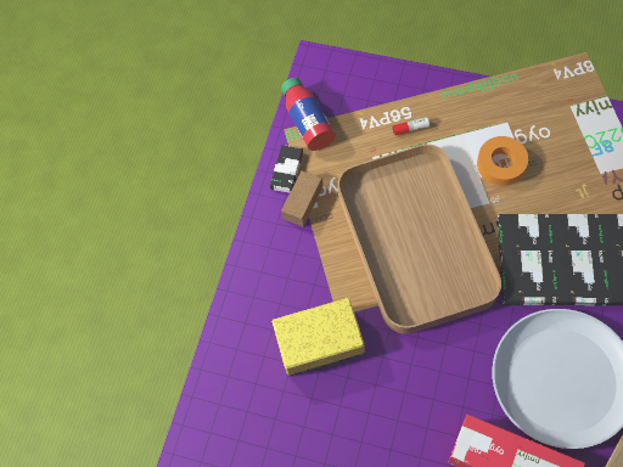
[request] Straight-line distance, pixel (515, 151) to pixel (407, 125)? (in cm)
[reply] 15.1
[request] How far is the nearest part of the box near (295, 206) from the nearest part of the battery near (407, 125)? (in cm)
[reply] 12.6
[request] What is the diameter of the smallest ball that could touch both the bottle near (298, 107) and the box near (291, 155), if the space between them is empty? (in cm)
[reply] 0.7
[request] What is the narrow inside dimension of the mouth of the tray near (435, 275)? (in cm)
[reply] 15.0
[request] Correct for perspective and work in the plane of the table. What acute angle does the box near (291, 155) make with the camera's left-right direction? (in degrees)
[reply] 76
